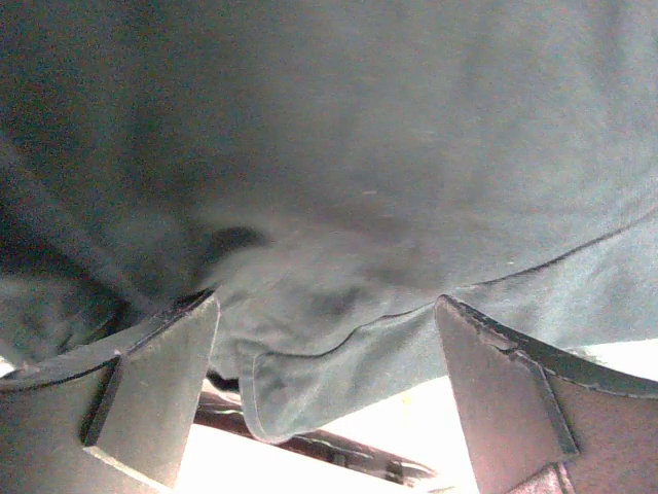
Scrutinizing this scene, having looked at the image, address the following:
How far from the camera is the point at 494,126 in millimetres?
119

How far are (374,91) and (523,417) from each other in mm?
87

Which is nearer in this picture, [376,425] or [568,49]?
[568,49]

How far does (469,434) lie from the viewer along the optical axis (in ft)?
0.377

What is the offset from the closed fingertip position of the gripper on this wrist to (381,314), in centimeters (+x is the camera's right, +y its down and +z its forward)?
(2.4, 0.8, 2.5)

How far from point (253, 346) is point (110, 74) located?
0.391 feet

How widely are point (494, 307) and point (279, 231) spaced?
3.87 inches

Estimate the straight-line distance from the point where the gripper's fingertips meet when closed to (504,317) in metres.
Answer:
0.082

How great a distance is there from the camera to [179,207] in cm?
12.4

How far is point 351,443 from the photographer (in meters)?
0.371

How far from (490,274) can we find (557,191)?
0.041 meters

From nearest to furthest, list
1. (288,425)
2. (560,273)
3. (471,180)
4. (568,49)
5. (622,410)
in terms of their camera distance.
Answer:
(622,410), (568,49), (471,180), (560,273), (288,425)

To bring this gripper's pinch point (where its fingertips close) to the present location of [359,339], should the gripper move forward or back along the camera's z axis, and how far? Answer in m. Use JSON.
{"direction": "forward", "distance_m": 0.033}

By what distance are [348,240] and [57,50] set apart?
0.098 metres

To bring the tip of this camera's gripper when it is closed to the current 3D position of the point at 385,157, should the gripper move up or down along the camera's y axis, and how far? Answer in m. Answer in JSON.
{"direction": "up", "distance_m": 0.048}

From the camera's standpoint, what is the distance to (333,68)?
0.103 metres

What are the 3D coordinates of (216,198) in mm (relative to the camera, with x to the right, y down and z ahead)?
(-35, -16, 123)

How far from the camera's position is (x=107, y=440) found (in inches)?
3.00

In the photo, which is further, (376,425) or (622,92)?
(376,425)

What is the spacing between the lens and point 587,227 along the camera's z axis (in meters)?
0.147

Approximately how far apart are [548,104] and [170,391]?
133mm

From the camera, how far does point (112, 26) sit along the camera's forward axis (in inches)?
3.61

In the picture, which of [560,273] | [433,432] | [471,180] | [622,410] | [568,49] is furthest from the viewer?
[433,432]

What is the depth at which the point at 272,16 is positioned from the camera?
9.4 cm

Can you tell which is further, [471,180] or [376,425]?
[376,425]

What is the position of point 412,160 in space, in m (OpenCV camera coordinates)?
(0.026, -0.028, 0.125)

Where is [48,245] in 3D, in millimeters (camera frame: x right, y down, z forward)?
(-86, -2, 121)
